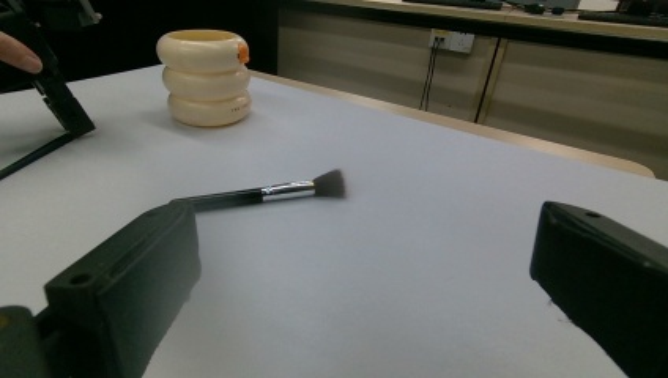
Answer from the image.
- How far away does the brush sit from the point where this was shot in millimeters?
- 289 millimeters
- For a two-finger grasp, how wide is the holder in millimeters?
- 98 millimeters
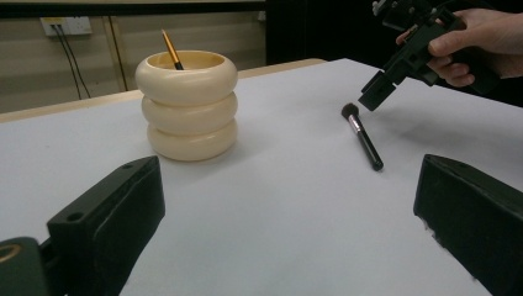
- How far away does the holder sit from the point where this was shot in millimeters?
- 254 millimeters
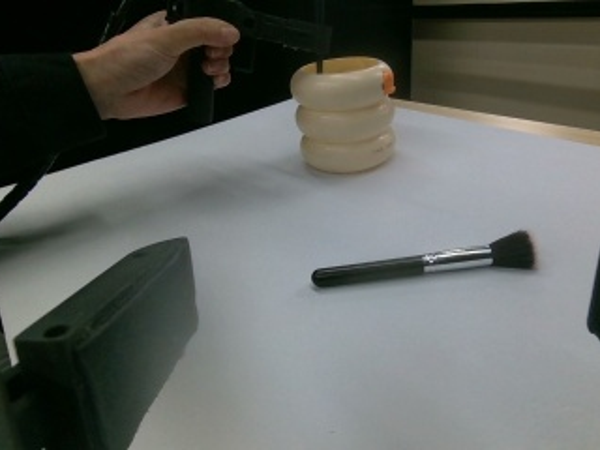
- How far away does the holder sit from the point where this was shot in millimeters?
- 382 millimeters
